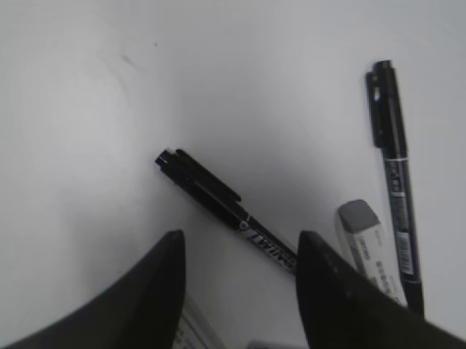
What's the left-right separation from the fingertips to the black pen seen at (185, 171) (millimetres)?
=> left: 25
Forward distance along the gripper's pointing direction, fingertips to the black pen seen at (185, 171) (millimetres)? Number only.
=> 53
